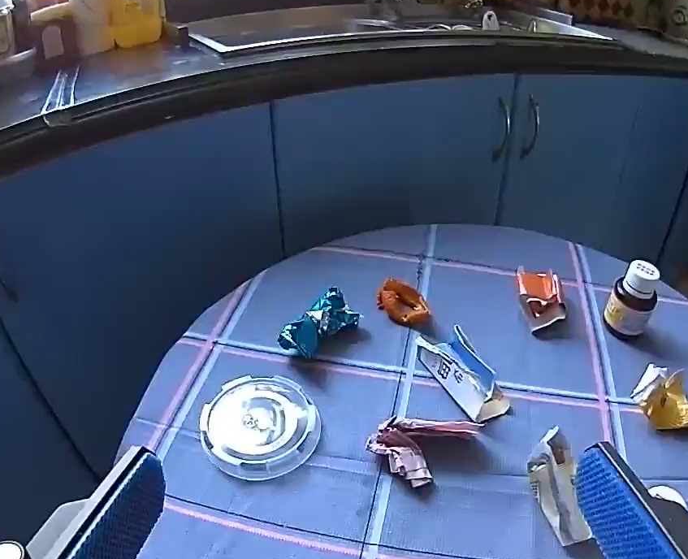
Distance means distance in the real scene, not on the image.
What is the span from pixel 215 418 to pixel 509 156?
0.603 meters

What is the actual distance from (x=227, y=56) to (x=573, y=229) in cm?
74.3

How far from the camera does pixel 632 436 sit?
328 millimetres

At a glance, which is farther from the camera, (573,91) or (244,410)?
(573,91)

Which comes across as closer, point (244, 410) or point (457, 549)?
point (457, 549)

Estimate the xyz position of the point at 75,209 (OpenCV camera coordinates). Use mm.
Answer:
(-285, -79, 476)

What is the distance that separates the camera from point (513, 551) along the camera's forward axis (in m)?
0.266

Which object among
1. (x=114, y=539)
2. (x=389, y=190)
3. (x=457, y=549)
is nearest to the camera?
(x=114, y=539)

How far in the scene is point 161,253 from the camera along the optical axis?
55.6 centimetres

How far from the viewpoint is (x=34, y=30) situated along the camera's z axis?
2.079 feet

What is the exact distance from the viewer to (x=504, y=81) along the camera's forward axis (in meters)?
0.656

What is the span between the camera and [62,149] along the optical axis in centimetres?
43.6

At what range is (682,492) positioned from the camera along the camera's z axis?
0.281m

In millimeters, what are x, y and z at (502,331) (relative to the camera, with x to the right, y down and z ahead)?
(140, 45, 426)

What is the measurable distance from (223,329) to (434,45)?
0.434 metres

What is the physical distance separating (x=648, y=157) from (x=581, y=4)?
1.677ft

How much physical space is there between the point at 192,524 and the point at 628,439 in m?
0.322

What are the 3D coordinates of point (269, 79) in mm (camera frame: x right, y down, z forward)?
(-82, -218, 512)

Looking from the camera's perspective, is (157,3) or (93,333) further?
(157,3)

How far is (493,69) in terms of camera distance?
639mm

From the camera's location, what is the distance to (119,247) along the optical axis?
0.525m

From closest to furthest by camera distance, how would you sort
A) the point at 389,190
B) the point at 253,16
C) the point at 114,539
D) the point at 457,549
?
the point at 114,539
the point at 457,549
the point at 389,190
the point at 253,16

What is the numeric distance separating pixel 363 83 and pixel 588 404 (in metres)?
0.427
